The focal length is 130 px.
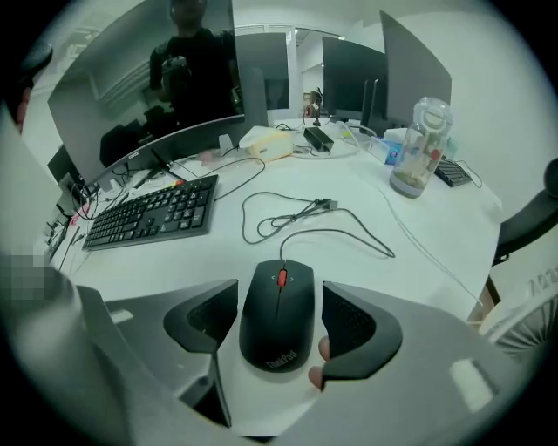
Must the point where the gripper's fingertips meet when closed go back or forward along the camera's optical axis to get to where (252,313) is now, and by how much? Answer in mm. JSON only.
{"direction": "back", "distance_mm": 20}

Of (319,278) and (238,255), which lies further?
(238,255)

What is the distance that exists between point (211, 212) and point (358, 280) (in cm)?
21.2

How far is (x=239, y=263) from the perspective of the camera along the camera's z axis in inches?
5.21

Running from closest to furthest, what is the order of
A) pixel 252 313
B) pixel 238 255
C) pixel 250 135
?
1. pixel 252 313
2. pixel 238 255
3. pixel 250 135

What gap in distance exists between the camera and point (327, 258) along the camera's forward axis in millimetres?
131

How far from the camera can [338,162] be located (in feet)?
0.941

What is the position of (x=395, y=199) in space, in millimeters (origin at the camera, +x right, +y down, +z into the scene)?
(201, -33, 186)

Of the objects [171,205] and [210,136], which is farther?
[210,136]

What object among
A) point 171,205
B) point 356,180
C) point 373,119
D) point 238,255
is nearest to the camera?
point 238,255

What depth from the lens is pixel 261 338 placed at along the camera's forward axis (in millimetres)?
72

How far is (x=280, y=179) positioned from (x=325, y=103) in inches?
22.40

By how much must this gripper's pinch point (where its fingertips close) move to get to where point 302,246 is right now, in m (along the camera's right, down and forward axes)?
(0.032, -0.023, 0.037)

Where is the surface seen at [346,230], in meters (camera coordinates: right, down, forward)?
(0.082, 0.015, 0.153)

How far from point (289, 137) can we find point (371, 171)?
0.209 m

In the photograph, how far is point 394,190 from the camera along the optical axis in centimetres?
20.6

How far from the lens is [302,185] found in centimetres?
22.5

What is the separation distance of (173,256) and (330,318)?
18.5 cm

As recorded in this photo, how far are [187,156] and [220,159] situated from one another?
0.141 meters

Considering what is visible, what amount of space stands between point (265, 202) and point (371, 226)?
15.5cm

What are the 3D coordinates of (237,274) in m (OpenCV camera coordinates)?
(-0.043, 0.057, 0.124)

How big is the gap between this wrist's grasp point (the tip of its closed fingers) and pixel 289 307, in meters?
0.027

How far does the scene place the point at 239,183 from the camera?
0.243 m

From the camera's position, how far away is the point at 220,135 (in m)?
0.330

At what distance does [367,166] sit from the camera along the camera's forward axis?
0.890ft

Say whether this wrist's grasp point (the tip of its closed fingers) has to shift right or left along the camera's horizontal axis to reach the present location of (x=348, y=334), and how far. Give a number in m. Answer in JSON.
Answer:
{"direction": "right", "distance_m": 0.051}

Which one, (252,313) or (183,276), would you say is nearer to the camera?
(252,313)
